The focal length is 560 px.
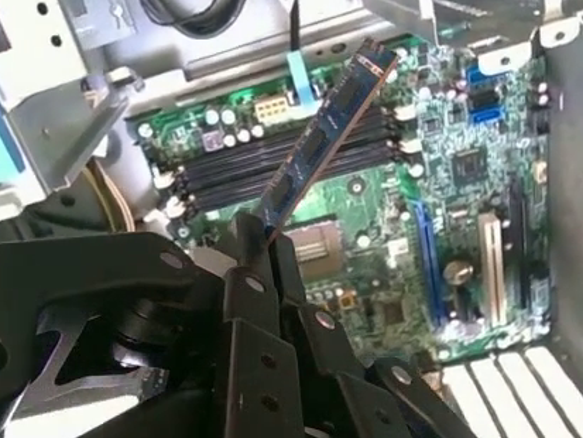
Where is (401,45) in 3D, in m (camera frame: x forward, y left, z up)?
(0.337, -0.062, 0.099)

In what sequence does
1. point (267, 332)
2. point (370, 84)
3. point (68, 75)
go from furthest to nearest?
point (68, 75)
point (370, 84)
point (267, 332)

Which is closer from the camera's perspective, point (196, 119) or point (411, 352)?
point (196, 119)

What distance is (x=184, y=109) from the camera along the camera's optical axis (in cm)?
34.1

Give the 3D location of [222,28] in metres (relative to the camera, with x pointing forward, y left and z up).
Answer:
(0.330, 0.041, 0.110)

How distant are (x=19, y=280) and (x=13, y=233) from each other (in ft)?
1.086

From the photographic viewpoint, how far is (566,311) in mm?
406

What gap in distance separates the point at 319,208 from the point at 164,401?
302 mm

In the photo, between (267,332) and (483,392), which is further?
(483,392)

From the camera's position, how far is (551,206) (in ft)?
1.287

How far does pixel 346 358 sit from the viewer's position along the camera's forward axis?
11.2 cm

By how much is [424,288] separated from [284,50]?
193 mm

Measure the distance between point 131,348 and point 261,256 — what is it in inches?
1.78

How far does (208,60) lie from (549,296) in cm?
29.4

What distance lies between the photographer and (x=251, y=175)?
357 millimetres

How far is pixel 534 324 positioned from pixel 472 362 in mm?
54

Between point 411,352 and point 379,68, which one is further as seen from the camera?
point 411,352

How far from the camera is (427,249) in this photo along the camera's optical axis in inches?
15.24

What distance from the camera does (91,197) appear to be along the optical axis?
0.369 m

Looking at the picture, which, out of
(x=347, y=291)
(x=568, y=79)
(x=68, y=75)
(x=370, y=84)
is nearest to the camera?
(x=370, y=84)

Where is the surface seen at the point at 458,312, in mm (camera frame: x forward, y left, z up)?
(418, -121, -69)

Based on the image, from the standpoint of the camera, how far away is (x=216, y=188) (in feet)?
1.174

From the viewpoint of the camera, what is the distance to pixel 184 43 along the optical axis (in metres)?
0.339
